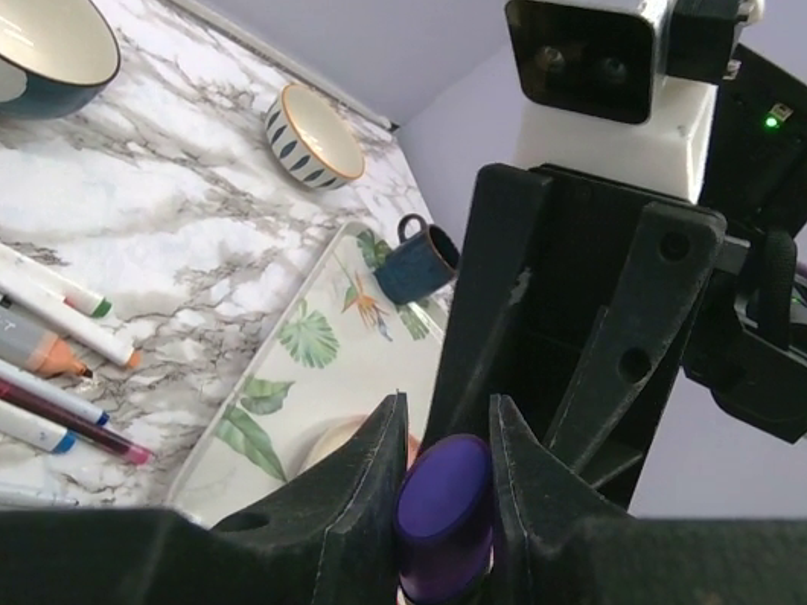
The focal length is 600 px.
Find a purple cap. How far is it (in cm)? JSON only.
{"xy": [443, 515], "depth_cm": 11.1}
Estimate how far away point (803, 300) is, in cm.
27.6
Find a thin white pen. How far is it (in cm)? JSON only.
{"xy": [34, 297], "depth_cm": 31.3}
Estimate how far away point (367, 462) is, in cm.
10.0
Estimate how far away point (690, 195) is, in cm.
17.6
